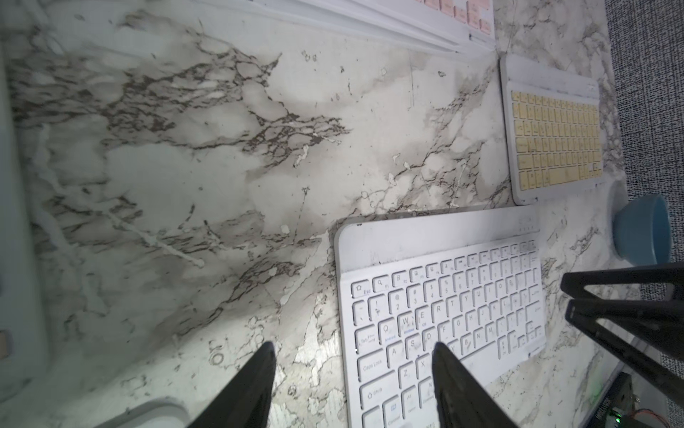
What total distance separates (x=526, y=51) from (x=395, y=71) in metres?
0.210

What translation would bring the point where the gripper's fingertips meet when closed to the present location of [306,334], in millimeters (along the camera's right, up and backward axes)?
(-25, -15, -47)

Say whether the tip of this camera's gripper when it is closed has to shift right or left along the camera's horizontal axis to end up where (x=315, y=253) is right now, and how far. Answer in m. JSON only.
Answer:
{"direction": "left", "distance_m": 0.019}

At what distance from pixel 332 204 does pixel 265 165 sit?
0.151 feet

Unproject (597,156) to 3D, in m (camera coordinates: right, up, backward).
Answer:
(0.381, 0.088, -0.362)

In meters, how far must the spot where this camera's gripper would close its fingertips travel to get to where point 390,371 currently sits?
0.096

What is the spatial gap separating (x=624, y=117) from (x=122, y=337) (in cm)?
75.2

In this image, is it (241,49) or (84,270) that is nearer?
(84,270)

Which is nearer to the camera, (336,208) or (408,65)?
(336,208)

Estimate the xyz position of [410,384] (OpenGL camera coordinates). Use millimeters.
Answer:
(47, -117, -177)

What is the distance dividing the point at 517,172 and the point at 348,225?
208 millimetres

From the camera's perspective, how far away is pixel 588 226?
13.46 inches

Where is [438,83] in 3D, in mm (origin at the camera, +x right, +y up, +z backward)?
(78, 106, -202)

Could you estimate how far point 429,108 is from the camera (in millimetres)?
196

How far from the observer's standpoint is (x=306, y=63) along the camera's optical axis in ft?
0.480

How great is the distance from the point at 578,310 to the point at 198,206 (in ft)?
0.737

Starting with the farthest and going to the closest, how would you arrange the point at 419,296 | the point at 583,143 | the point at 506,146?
the point at 583,143, the point at 506,146, the point at 419,296

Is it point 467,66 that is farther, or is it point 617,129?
point 617,129

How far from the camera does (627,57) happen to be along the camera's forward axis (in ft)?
1.449

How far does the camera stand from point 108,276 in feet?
0.331

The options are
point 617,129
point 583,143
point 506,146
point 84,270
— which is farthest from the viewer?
point 617,129

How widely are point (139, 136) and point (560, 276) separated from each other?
0.419 meters

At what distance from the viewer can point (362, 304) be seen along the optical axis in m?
0.160

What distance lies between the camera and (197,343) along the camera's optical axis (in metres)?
0.116

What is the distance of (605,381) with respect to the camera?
1.147 feet

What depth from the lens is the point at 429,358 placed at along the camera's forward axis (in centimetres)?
18.7

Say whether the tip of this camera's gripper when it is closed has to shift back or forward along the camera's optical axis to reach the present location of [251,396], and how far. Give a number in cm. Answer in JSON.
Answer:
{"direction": "back", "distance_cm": 1.9}
